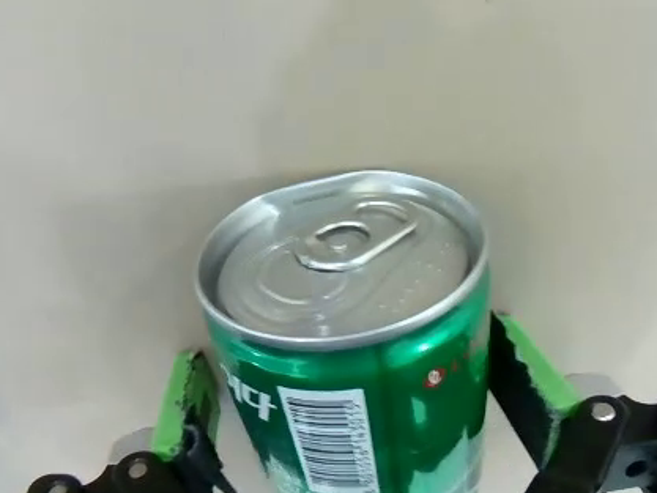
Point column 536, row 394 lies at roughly 10.9 cm from the camera.
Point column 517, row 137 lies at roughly 11.3 cm from the camera.
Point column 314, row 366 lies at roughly 9.8 cm from the camera.
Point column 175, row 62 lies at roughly 10.4 cm from the camera.
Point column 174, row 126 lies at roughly 11.1 cm from the camera.
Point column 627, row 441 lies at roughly 9.2 cm from the camera.
